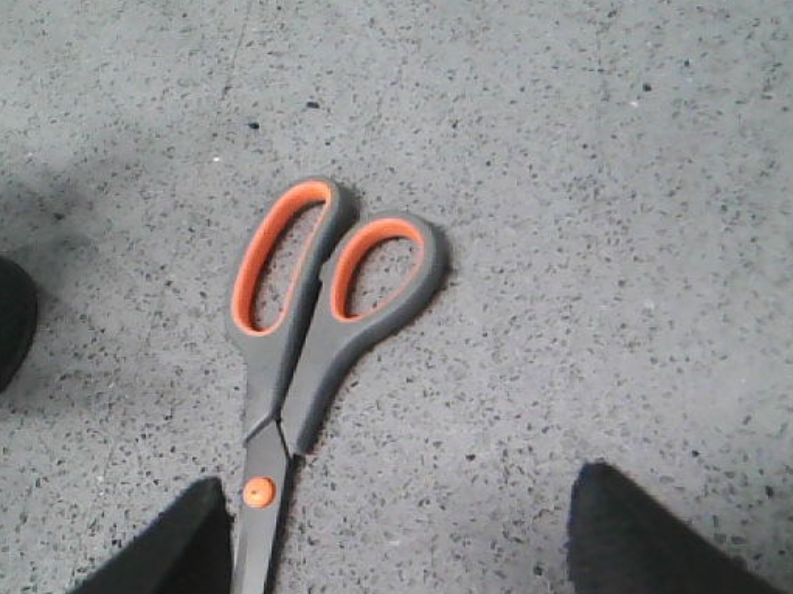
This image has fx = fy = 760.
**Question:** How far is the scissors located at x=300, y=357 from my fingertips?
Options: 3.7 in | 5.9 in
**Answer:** 5.9 in

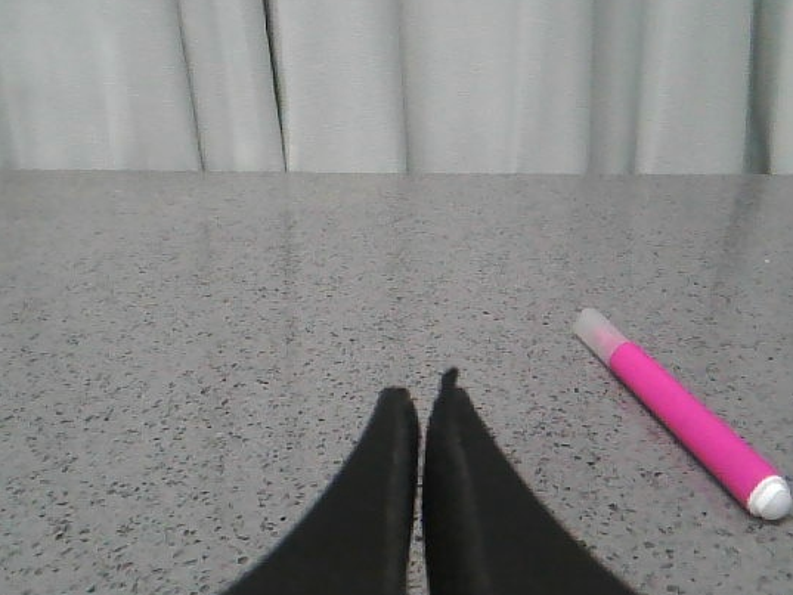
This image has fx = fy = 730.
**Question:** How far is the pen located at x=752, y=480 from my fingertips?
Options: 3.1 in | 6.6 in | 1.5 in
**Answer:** 6.6 in

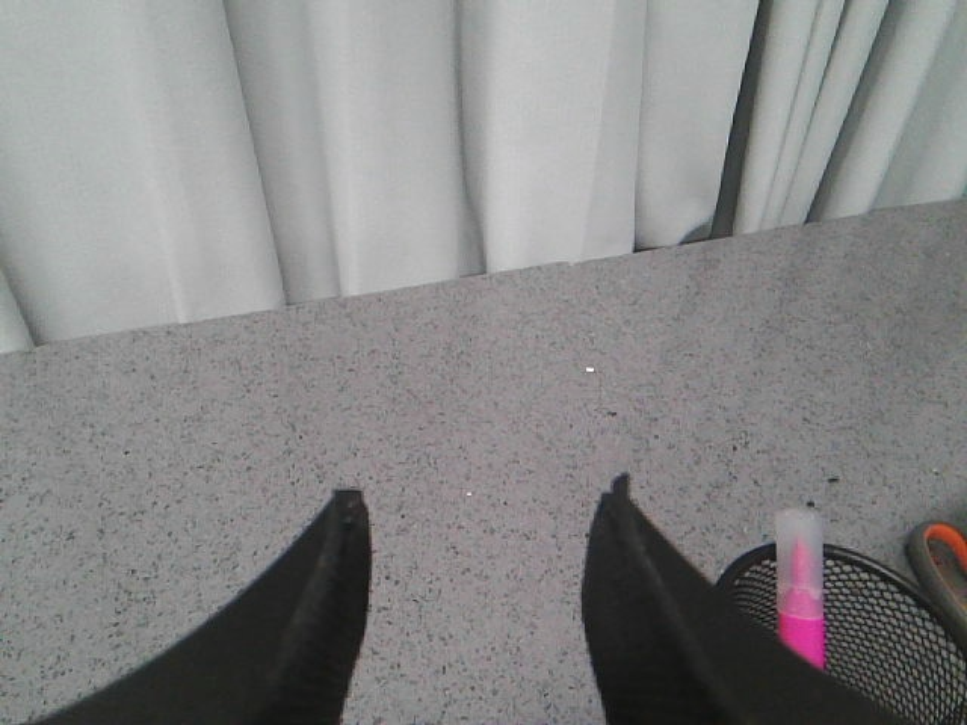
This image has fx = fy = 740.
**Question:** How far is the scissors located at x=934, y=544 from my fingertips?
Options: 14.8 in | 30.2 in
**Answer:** 14.8 in

